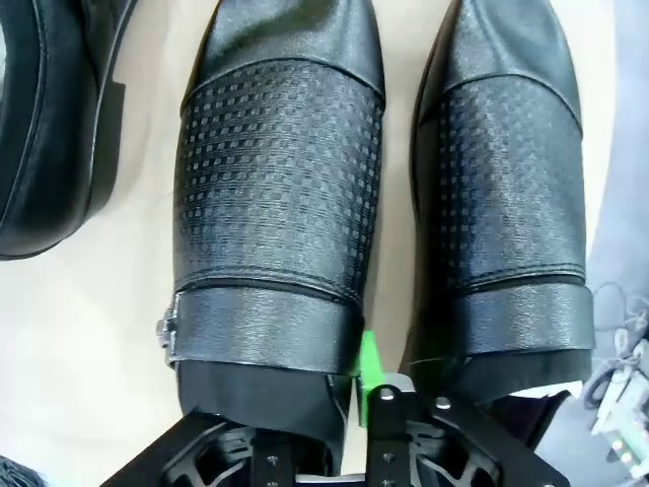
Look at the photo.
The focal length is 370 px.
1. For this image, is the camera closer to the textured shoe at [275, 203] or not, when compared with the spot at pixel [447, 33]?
Yes
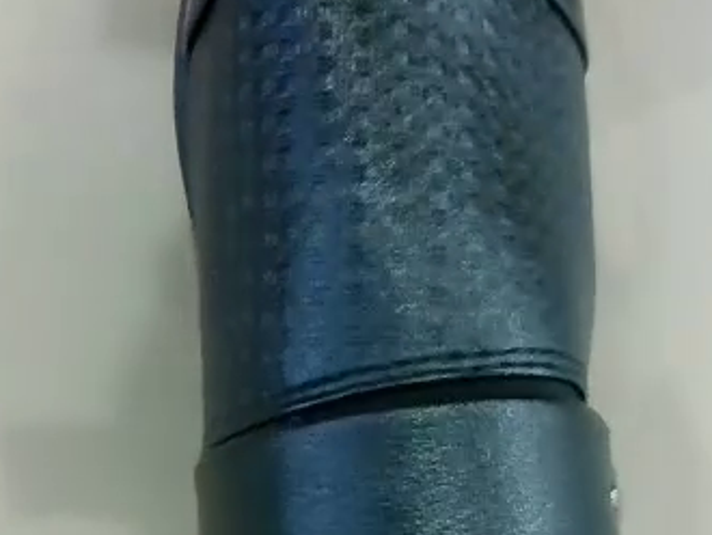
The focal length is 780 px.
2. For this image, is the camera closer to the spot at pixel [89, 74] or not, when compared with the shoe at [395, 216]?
No
